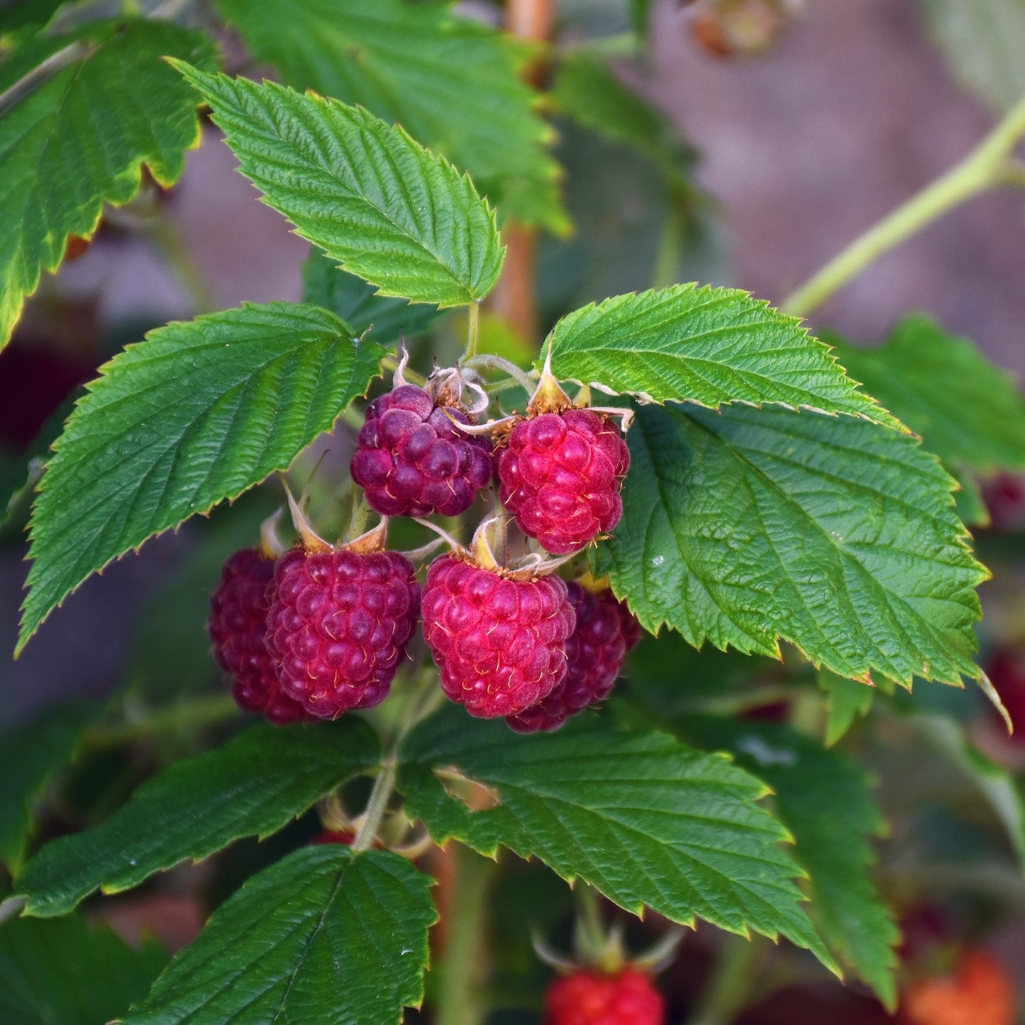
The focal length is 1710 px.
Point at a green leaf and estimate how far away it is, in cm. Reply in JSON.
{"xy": [614, 817], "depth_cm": 21.4}
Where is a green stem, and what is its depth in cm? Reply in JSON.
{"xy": [389, 760], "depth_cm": 22.5}
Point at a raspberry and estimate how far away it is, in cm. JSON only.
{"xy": [248, 637], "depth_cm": 21.1}
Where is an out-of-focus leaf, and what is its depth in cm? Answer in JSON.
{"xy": [200, 811], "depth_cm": 21.4}
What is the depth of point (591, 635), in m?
0.206
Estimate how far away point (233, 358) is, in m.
0.199
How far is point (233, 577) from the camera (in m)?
0.213
